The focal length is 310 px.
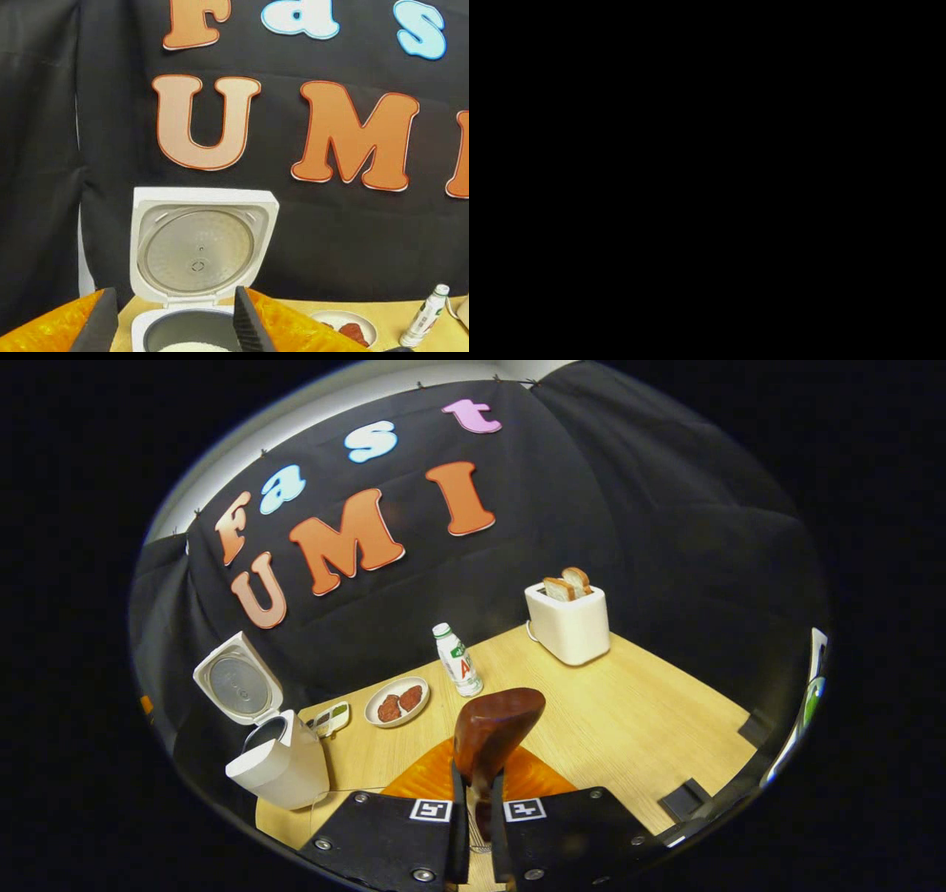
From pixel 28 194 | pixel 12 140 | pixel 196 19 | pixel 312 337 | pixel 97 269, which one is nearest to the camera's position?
pixel 312 337

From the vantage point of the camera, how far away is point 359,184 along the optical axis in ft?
2.669

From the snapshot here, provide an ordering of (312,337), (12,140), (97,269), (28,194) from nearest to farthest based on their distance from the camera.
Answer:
(312,337), (12,140), (28,194), (97,269)

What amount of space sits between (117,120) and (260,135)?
445mm

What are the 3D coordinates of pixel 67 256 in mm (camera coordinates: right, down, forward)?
(-555, 317, 887)

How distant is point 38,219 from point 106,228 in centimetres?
27.3

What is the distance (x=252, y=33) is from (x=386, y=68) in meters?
0.406

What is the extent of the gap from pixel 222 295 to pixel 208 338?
0.123 m

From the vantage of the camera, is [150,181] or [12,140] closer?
[12,140]

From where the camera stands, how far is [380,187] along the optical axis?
2.638ft

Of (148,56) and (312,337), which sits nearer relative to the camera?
(312,337)

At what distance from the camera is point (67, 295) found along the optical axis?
888mm

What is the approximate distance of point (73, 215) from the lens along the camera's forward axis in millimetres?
908

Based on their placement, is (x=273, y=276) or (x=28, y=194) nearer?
(x=28, y=194)

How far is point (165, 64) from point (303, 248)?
743 millimetres

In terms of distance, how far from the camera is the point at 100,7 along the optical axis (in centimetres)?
79.8

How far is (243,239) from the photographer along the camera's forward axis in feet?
1.587

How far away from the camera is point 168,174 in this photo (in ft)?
2.962

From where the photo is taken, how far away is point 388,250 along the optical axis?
0.830 metres

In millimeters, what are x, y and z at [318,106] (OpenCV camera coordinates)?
(232, -210, 791)

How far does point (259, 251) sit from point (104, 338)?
404mm

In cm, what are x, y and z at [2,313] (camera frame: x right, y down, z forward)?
(-60.2, 44.0, 57.0)

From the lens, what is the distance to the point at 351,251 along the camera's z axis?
0.847 m
